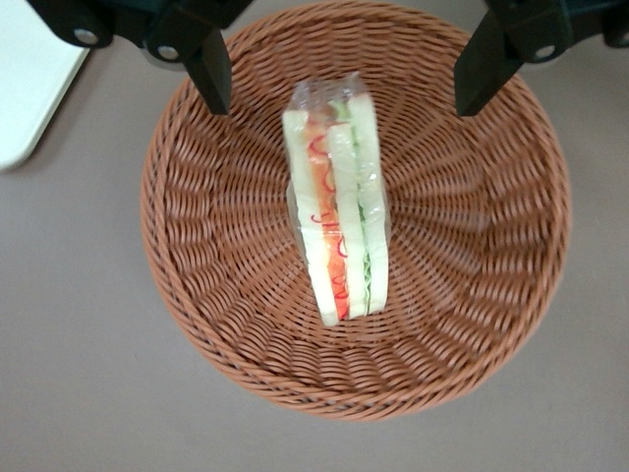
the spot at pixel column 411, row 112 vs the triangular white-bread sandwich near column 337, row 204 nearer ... the triangular white-bread sandwich near column 337, row 204
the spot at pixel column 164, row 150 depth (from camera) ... 0.258 m
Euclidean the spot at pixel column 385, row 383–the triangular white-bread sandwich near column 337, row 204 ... 0.126 m
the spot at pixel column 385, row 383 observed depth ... 0.248 m
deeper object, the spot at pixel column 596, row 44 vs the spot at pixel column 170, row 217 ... the spot at pixel column 596, row 44
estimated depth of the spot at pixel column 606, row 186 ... 0.313 m
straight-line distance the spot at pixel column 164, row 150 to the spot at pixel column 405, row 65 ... 0.196 m
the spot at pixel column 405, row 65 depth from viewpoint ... 0.302 m
